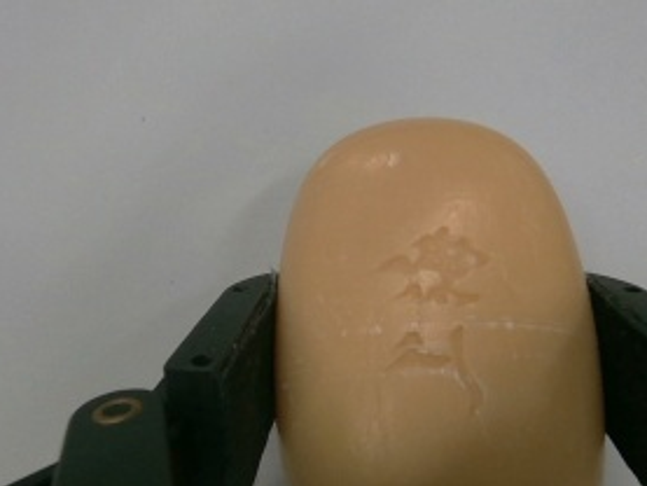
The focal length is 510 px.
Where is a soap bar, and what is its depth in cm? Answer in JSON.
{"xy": [440, 398], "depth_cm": 7.5}
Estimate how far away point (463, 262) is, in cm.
8.1
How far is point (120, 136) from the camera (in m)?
0.142
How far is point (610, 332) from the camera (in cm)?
8.5
